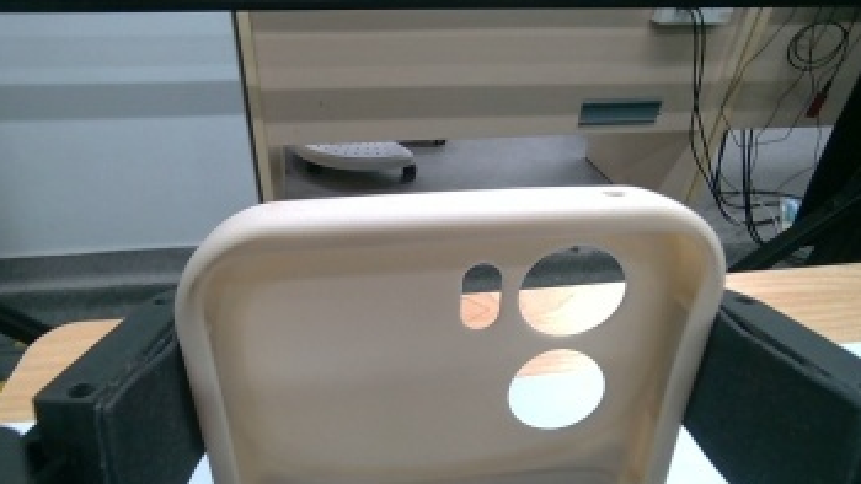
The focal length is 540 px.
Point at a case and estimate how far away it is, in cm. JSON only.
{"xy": [387, 472], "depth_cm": 9.7}
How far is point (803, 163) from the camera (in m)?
1.52
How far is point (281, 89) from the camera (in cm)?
121.5
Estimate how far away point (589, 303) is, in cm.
36.5
